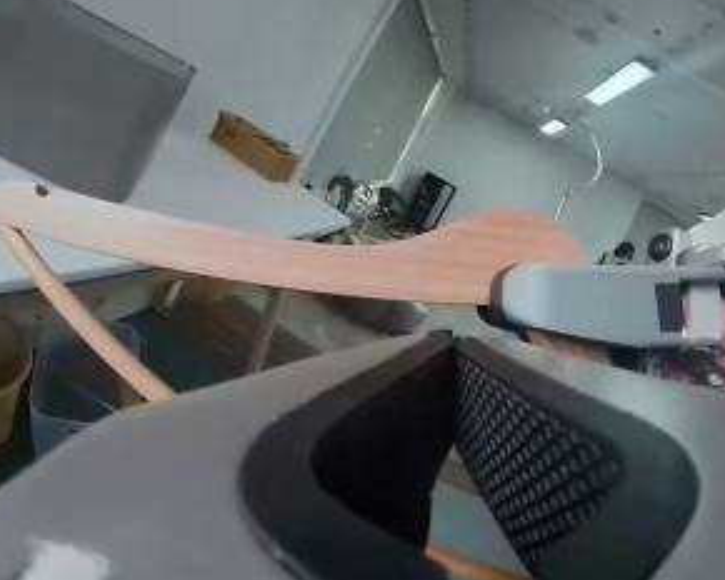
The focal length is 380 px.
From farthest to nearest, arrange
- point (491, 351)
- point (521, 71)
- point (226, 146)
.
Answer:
point (521, 71) > point (226, 146) > point (491, 351)

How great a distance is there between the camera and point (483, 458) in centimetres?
10.4

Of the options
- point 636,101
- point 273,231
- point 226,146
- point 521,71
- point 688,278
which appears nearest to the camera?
point 688,278

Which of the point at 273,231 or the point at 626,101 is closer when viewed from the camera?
the point at 273,231

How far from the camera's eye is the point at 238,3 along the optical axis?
1.11 metres

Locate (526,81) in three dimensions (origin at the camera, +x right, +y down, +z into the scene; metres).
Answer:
(1.961, -2.471, 3.773)

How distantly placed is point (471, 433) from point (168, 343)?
165.0cm

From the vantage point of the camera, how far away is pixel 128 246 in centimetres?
14.8

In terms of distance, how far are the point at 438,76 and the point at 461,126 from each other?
80.2 centimetres

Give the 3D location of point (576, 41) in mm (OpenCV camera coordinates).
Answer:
(1822, -2071, 2392)

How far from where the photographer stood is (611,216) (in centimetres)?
464.2

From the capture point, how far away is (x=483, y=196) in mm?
4957

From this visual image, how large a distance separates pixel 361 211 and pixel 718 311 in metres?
4.31

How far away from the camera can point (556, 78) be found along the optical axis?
129.75 inches

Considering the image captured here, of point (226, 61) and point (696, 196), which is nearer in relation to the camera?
point (226, 61)

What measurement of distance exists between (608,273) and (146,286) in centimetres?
157.9

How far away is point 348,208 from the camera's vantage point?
397.5 centimetres

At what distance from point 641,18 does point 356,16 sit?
79.04 inches

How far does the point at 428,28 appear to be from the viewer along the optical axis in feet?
11.37

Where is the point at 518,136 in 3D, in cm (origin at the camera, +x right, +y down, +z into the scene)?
(213.6, -204.7, 457.3)

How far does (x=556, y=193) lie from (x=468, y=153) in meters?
1.38

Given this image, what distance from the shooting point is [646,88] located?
2.47 meters
